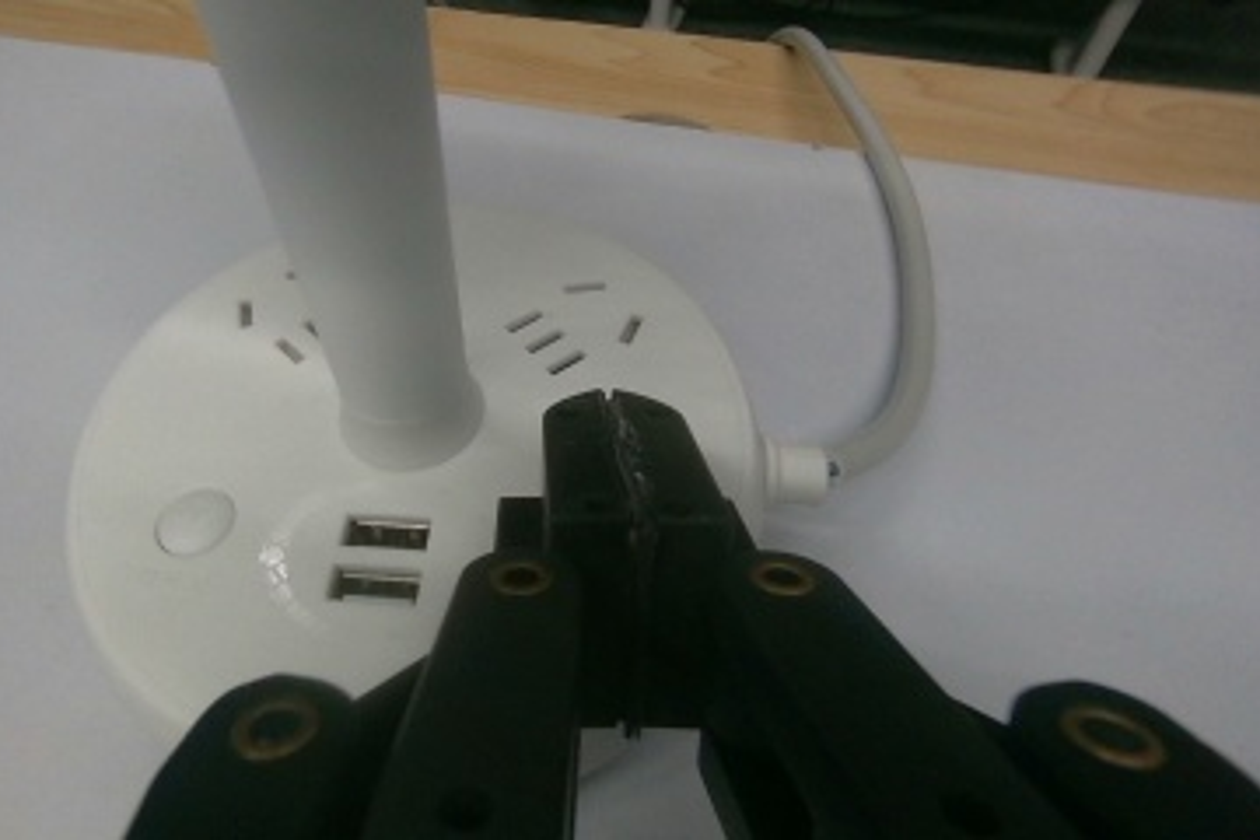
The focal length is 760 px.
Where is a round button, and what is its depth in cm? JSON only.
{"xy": [197, 523], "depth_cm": 11.9}
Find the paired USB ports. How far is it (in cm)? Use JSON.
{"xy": [379, 558], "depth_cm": 11.4}
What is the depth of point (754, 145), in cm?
22.8
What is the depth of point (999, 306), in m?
0.184
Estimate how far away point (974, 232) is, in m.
0.201
